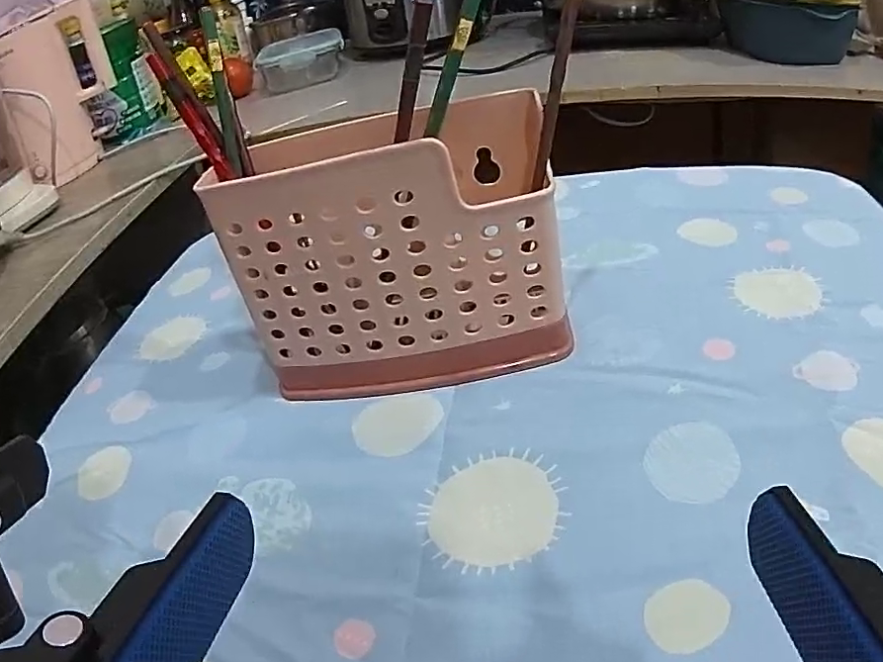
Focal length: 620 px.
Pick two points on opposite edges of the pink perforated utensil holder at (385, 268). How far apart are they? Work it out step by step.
Physical size: about 16.1 cm
Edges: (362, 119), (414, 389)
Size in pixels = sqrt((414 - 362)^2 + (389 - 119)^2) = 275 px
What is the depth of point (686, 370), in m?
0.336
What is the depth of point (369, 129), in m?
0.331
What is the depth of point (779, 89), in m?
0.689
